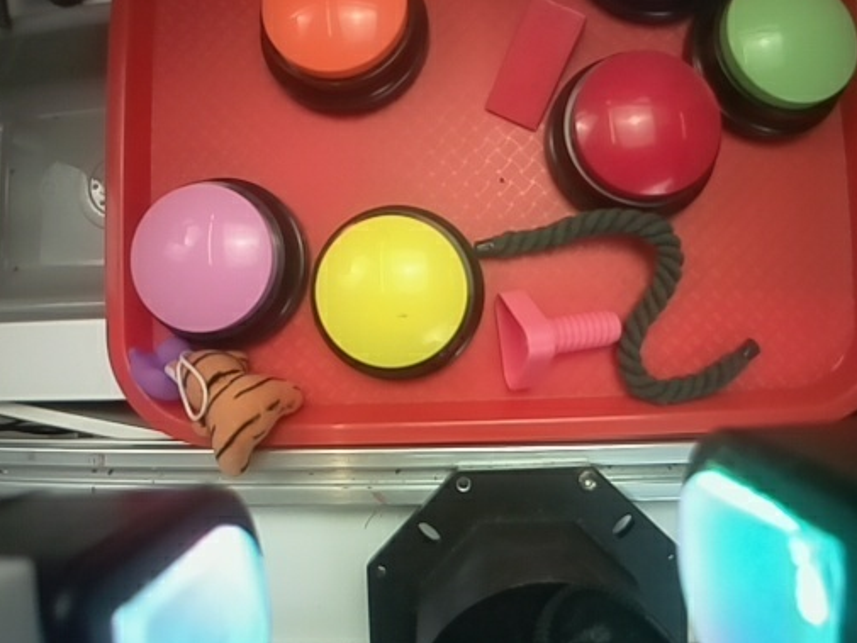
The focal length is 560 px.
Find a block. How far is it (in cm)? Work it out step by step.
Location: (537, 63)
Endpoints: (508, 118), (559, 6)
Apparent size = sqrt((559 - 508)**2 + (118 - 6)**2) = 123 px
True size ~ 6.2 cm
Distance from the camera = focal length * true size / apparent size = 560 * 6.2 / 123 = 28.2 cm
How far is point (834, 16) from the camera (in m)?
0.266
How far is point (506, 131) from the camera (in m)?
0.291
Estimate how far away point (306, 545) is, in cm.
28.2
